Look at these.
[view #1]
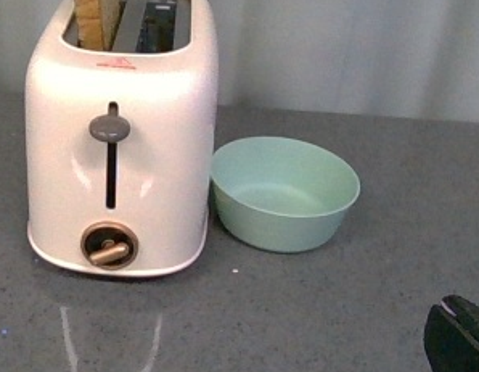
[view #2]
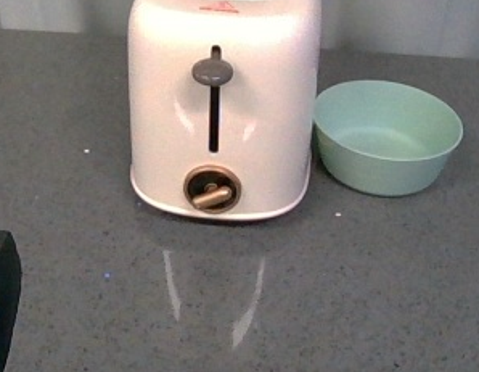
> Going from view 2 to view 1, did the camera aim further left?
no
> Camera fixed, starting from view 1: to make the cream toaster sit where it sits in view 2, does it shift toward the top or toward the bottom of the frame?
toward the top
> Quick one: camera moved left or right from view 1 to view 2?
left
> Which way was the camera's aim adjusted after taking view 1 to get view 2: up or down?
down
